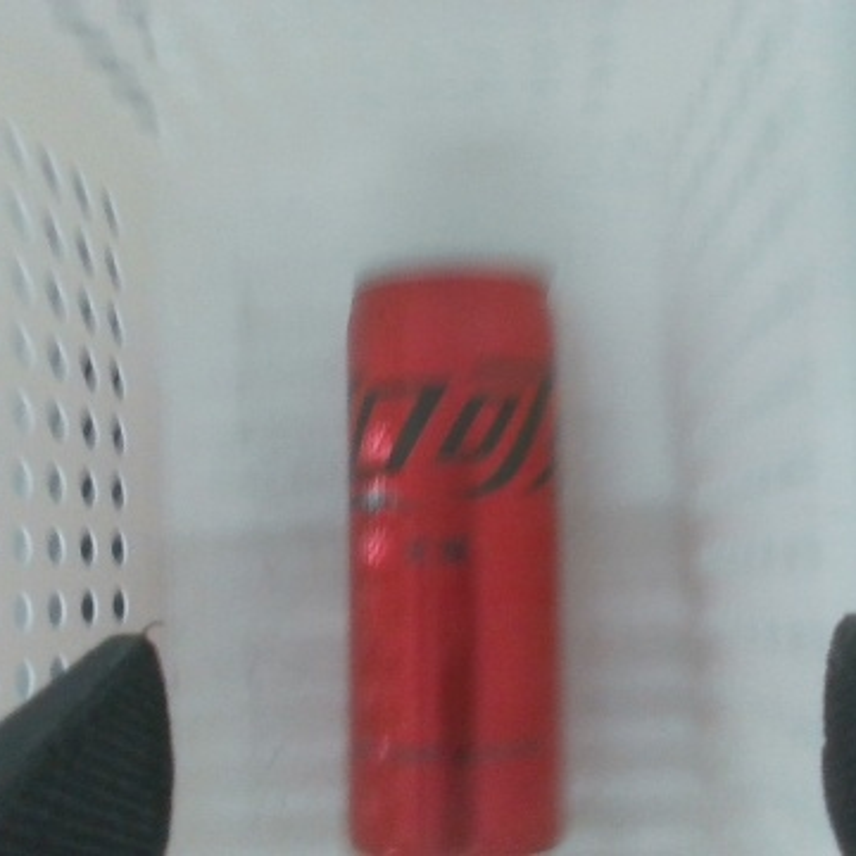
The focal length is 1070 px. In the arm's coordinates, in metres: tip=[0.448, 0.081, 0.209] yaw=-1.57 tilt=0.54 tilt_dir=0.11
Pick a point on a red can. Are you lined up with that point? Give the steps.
Red can: at (452, 403)
Going straight down, the gripper lands at: (530, 640)
Offset right in the picture ~ -0.015 m
Offset up in the picture ~ 0.053 m
Picture right, in the arm's axes = (cos(yaw), sin(yaw)) = (cos(-1.57), sin(-1.57)) = (0.001, -1.000)
Picture up, in the arm's axes = (-sin(yaw), cos(yaw)) = (1.000, 0.001)
Move = offset right * picture right + offset up * picture up = -0.015 * (0.001, -1.000) + 0.053 * (1.000, 0.001) = (0.053, 0.015) m
New position = tip + move = (0.448, 0.081) + (0.053, 0.015) = (0.501, 0.096) m
Length of the move = sqrt(0.053**2 + 0.015**2) = 0.055 m
Lined up (within 0.02 m)? 0.055 >= 0.02, so no
